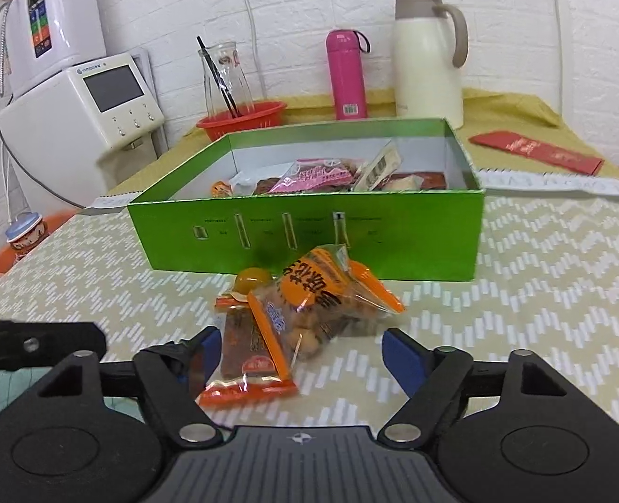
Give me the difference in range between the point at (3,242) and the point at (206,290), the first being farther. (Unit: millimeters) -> 489 mm
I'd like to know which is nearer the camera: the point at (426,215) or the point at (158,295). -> the point at (426,215)
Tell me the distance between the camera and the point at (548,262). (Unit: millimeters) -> 228 mm
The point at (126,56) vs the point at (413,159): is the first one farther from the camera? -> yes
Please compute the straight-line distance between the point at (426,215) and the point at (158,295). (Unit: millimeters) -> 218 mm
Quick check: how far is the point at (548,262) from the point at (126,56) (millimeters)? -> 927 mm
